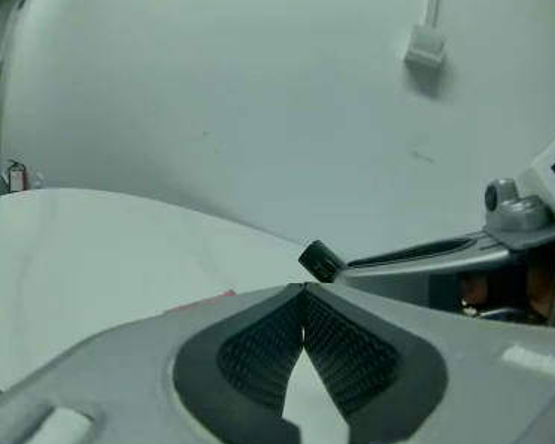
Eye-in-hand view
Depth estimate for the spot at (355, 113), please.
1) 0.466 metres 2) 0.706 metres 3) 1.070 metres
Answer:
1
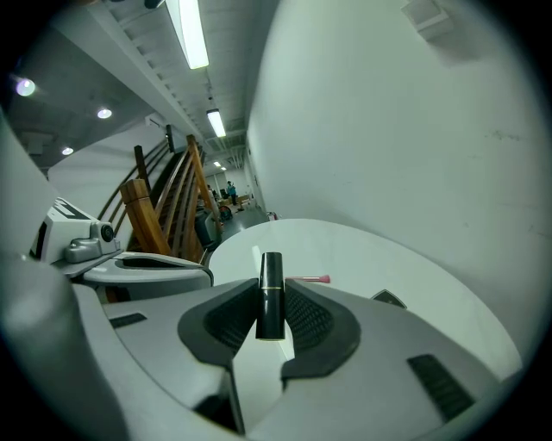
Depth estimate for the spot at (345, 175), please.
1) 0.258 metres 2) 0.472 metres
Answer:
2
